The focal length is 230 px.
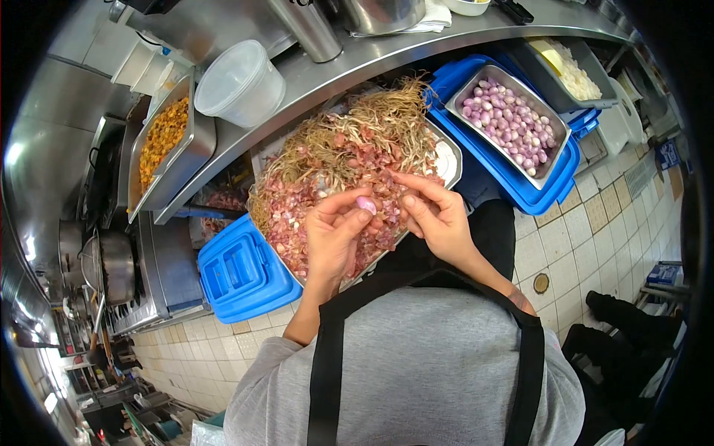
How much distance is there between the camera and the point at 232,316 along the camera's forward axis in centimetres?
72.1

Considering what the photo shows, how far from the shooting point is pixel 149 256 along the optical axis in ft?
1.966

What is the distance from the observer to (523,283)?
0.890 metres

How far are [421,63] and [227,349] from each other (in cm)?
210.7

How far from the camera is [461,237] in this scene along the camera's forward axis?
240mm

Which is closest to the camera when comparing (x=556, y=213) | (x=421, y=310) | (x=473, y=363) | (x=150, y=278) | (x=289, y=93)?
(x=473, y=363)

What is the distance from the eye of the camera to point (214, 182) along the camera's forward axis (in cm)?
128.9

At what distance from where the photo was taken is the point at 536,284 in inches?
33.71

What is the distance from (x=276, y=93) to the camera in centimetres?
32.0

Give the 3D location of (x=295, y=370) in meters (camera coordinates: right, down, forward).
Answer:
(-0.054, 0.140, 0.197)

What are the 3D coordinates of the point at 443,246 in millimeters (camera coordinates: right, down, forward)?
(107, 16, 243)

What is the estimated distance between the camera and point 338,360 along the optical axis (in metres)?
0.197

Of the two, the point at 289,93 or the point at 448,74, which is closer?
the point at 289,93

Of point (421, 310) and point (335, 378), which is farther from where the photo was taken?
point (421, 310)

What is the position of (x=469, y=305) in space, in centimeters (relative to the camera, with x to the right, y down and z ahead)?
(13.7, 8.3, 22.4)

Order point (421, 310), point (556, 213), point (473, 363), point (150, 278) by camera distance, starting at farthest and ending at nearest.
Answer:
point (556, 213), point (150, 278), point (421, 310), point (473, 363)

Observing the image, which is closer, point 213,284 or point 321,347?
point 321,347

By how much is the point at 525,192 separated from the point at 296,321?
0.612 m

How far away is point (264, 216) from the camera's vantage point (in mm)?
530

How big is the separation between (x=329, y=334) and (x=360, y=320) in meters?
0.038

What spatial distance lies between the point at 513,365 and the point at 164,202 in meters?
0.698

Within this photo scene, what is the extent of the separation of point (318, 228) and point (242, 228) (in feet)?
1.717

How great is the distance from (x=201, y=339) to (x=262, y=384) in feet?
6.660
